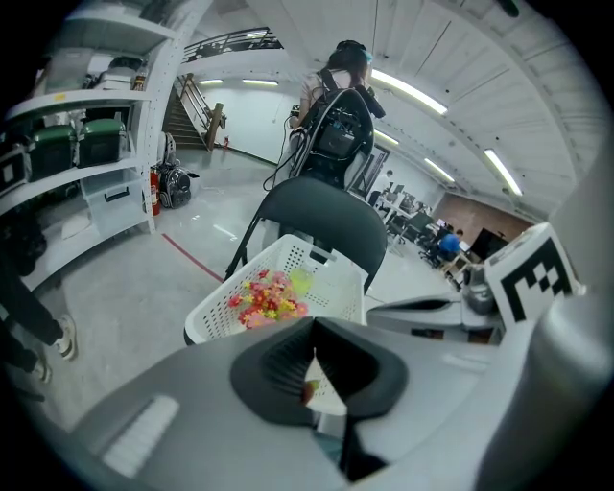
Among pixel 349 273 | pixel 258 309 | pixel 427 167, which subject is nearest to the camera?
pixel 258 309

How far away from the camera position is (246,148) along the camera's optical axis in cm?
378.8

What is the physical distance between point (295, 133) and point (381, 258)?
1.888 ft

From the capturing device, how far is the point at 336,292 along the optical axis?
44.8 cm

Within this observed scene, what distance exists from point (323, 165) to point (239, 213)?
4.364 feet

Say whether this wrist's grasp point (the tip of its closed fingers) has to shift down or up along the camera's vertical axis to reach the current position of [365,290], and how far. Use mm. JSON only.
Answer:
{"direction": "down", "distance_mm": 84}

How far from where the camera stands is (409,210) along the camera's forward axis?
9.392ft

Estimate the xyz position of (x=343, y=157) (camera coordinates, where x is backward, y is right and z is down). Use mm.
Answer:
(-577, 141, -395)

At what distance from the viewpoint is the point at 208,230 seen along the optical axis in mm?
1151

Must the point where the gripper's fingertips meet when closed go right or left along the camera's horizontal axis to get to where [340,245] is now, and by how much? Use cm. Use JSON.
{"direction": "right", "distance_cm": 7.9}

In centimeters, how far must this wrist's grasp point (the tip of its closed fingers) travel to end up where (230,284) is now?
18.5

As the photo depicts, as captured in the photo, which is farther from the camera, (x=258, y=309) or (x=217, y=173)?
(x=217, y=173)

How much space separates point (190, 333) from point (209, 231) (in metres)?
1.297

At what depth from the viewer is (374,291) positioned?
1412 mm

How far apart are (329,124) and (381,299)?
1.481 metres

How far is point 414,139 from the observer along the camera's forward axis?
3178 mm

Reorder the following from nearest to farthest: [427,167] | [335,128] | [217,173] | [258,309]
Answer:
1. [258,309]
2. [335,128]
3. [217,173]
4. [427,167]

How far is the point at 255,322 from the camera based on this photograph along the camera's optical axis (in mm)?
219

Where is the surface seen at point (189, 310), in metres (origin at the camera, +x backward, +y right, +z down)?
(-0.611, -0.666, 0.347)

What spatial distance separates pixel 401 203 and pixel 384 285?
87.15 inches

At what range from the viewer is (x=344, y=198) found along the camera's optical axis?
0.431 meters

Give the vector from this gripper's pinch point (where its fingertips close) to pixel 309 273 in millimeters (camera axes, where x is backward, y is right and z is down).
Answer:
(-244, -15, 14)

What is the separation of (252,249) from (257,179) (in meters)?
2.229

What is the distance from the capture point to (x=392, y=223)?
2.659m

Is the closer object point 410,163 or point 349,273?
point 349,273

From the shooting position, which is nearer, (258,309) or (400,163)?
(258,309)

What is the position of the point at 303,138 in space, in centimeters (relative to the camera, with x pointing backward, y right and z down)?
(-48.0, -3.2, -41.6)
